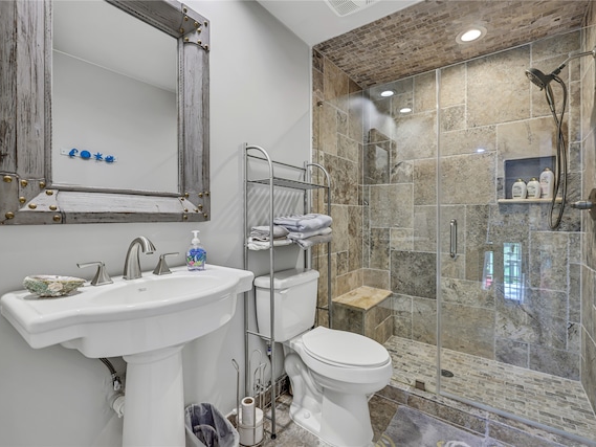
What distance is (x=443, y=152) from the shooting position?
2110 millimetres

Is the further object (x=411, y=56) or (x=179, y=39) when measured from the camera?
(x=411, y=56)

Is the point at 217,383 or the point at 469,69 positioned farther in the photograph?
the point at 469,69

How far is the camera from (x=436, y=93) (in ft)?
6.81

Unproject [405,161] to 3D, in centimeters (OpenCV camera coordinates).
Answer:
(88, -50, 231)

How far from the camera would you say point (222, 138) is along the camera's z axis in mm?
1425

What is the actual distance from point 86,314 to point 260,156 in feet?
3.78

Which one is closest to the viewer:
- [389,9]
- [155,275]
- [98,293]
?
[98,293]

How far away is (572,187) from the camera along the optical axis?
1.68m

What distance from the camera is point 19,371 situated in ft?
2.87

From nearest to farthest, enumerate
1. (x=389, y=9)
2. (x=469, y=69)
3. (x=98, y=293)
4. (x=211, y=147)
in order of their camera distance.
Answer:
1. (x=98, y=293)
2. (x=211, y=147)
3. (x=389, y=9)
4. (x=469, y=69)

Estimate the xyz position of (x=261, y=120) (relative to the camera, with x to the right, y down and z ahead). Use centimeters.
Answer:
(-21, -59, 164)

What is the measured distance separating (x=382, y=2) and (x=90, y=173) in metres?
1.70

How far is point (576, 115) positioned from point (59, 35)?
2597 millimetres

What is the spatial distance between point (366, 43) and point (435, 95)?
0.63 metres

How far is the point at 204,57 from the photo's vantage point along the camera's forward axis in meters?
1.33

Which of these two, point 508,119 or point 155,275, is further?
point 508,119

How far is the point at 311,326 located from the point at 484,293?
4.16 feet

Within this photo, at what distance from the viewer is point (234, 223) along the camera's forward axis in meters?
1.49

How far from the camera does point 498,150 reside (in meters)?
1.94

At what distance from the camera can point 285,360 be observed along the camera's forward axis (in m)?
1.71

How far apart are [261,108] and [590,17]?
1.95m

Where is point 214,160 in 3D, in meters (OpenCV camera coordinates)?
(-0.40, -0.30, 1.39)
